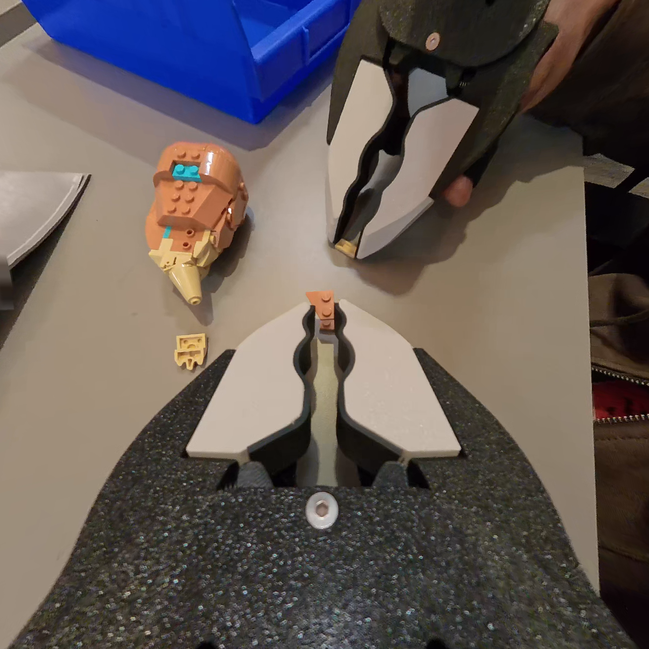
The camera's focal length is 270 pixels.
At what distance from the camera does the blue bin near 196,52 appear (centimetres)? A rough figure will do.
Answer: 20 centimetres
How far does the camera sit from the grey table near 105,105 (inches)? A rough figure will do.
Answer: 10 inches
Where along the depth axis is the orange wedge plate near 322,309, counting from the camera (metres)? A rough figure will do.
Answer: 0.14 metres
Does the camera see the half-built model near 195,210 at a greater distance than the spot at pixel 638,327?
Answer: No
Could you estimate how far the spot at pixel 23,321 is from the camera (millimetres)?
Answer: 167 millimetres
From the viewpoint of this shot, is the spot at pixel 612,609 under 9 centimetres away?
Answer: No
